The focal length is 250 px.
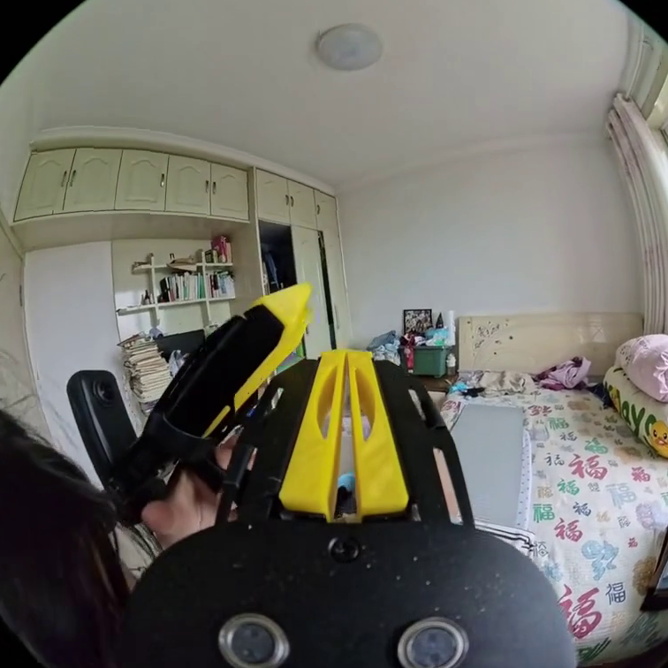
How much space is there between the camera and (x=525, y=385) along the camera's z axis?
193.8 cm

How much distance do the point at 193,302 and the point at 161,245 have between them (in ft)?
2.768

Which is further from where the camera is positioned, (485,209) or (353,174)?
(353,174)

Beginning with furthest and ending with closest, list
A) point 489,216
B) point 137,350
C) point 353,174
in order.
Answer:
point 353,174 → point 489,216 → point 137,350

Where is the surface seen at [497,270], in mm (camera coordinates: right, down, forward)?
(1825, -760, 2469)

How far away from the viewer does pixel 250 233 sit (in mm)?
2728

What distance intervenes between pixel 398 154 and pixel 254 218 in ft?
6.347

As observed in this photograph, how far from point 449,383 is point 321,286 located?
2002 mm

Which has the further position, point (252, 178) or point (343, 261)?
point (343, 261)

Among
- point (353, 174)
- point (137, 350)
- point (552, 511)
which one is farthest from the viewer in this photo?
point (353, 174)

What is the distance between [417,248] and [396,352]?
4.465 ft

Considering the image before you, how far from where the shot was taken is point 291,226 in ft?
9.916

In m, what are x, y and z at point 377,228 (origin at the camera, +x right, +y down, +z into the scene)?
(0.587, -1.479, 3.353)

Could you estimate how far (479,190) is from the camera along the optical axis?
2.449m

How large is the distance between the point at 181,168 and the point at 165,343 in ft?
5.906

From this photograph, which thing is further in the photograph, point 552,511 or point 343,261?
point 343,261

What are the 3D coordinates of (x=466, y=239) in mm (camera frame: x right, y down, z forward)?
(1543, -1148, 2645)

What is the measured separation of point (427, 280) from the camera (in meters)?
3.013

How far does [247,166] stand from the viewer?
2544 millimetres

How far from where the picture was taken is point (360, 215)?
11.429 feet

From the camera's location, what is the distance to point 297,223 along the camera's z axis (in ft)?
10.151

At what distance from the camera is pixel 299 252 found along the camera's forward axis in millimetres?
3104

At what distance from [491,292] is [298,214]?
2.549 m
